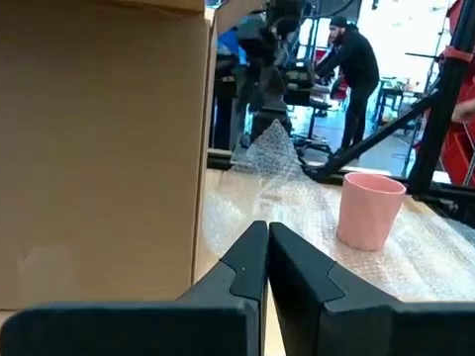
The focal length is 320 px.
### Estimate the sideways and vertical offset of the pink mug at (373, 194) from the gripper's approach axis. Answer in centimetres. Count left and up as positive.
[-17.8, -11.9]

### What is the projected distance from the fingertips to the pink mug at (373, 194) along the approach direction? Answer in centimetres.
32.8

